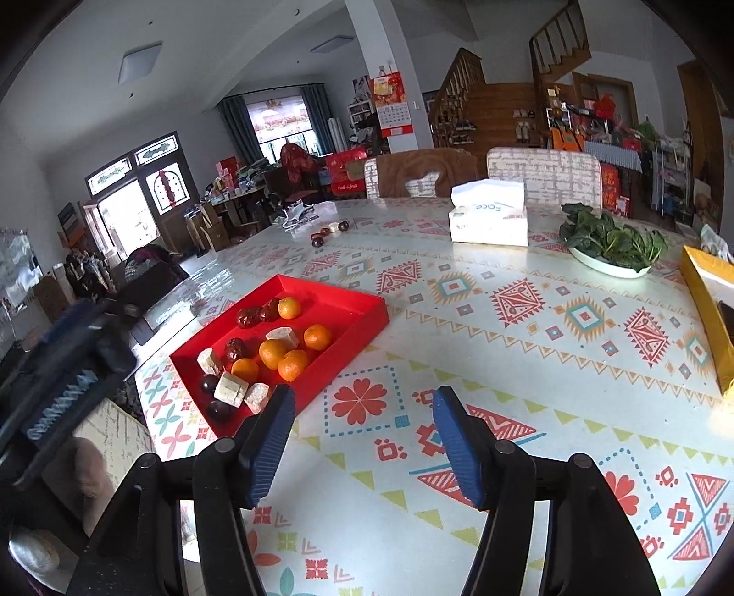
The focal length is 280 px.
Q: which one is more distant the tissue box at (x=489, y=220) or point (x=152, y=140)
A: point (x=152, y=140)
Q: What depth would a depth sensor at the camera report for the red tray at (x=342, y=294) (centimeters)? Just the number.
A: 37.4
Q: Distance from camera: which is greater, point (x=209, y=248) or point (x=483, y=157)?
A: point (x=209, y=248)
